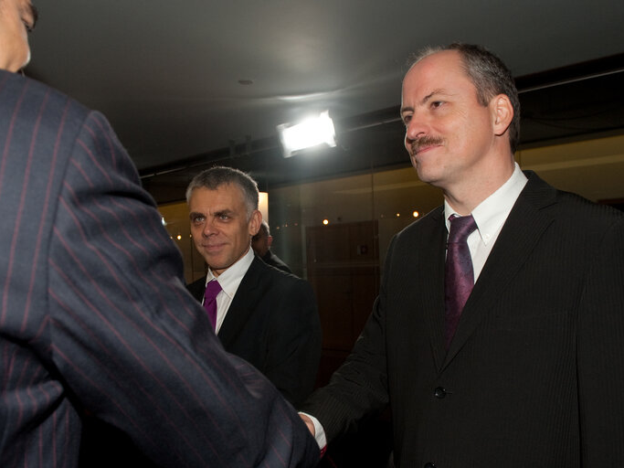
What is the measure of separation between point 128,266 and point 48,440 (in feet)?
0.93

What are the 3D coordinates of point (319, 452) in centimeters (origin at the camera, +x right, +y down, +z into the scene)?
(1, 41, 97)

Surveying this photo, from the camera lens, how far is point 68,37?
3678 mm

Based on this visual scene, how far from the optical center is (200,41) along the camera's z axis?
3778mm

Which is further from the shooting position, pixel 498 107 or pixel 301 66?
pixel 301 66

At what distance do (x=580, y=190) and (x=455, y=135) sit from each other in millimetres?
3763

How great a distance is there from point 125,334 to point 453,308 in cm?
103

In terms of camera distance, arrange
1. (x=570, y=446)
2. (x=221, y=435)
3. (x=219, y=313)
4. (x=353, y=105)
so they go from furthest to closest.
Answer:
(x=353, y=105), (x=219, y=313), (x=570, y=446), (x=221, y=435)

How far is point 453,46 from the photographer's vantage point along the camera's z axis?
5.48 feet

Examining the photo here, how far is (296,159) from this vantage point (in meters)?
7.12

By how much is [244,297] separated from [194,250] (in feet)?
23.2

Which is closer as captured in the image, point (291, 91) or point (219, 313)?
point (219, 313)

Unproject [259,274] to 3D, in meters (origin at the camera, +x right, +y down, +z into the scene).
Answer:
(-0.23, 0.18, 2.25)

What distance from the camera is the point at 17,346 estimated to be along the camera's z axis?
24.2 inches

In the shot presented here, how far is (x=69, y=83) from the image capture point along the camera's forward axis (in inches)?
178

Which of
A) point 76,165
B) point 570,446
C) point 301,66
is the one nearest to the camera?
point 76,165

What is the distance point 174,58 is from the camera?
4084 millimetres

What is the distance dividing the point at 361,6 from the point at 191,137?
12.6 feet

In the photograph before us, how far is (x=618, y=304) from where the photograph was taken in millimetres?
1228

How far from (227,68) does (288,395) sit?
3.13 m

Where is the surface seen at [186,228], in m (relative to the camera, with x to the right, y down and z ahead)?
(-2.27, -0.09, 9.35)

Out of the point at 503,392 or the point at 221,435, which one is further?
the point at 503,392

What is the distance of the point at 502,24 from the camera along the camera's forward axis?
3.61 m
